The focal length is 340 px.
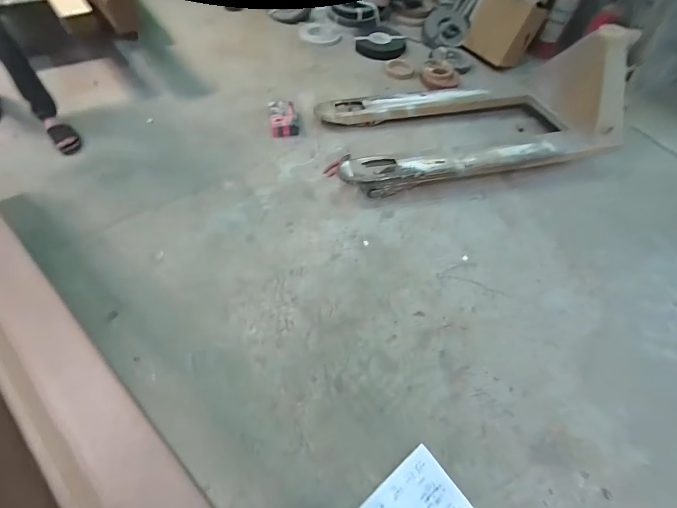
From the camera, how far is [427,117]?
2.02 metres

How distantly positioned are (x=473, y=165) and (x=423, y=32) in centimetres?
137.8

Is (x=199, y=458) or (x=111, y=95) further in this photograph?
(x=111, y=95)

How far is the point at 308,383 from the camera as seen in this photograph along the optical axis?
1084 millimetres

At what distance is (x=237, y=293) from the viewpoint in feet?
4.11

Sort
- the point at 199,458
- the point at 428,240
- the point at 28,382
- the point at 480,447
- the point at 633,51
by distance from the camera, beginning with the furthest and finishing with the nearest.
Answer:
the point at 633,51, the point at 428,240, the point at 480,447, the point at 199,458, the point at 28,382

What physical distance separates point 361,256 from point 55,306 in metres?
0.97

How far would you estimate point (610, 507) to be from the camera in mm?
939

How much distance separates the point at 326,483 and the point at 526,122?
6.314 ft

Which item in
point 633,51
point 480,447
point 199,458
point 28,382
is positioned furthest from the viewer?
point 633,51

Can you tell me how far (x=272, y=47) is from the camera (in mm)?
2191

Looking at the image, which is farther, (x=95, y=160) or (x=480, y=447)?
(x=95, y=160)

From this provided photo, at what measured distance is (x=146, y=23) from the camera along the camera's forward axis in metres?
2.17

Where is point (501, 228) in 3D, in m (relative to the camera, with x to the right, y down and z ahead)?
(0.679, -0.105, 1.416)

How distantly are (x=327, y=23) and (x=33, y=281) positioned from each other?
2.42 meters

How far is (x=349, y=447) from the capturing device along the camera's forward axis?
0.99 meters

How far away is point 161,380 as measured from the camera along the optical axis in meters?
1.05

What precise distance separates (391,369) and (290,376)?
333 mm

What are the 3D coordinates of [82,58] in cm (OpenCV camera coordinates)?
(-150.4, -114.5, 199.4)

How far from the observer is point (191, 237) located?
1.37 meters

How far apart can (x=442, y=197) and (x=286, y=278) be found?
805 millimetres

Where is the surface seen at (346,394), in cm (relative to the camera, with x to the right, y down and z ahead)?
(2.5, 44.1, 106.4)

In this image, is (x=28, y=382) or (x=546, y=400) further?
(x=546, y=400)
